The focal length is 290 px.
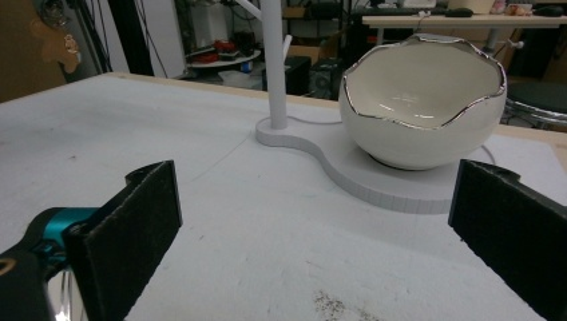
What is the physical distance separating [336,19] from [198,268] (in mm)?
3082

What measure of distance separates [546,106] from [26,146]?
1218mm

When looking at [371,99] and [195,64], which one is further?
[195,64]

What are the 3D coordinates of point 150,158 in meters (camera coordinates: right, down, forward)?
(-0.151, -0.002, 0.329)

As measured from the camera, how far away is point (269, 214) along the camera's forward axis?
0.245m

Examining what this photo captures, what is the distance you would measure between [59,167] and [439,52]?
417 mm

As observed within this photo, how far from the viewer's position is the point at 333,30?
2.973m

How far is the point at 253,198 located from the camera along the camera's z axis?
26.2cm

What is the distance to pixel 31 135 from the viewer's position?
1.284 ft

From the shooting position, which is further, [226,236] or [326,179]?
[326,179]

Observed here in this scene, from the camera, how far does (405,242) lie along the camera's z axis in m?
0.214

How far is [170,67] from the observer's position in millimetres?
2524

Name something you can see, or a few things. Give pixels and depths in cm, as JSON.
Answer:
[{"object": "white bowl", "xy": [423, 100], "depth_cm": 30.9}]

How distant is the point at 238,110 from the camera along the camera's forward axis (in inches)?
17.27

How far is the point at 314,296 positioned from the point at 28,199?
281mm

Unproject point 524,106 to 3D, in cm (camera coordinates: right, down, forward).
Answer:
(74.4, -16.5, 88.8)

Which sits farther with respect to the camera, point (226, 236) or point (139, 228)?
point (226, 236)

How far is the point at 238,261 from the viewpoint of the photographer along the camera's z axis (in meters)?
0.205
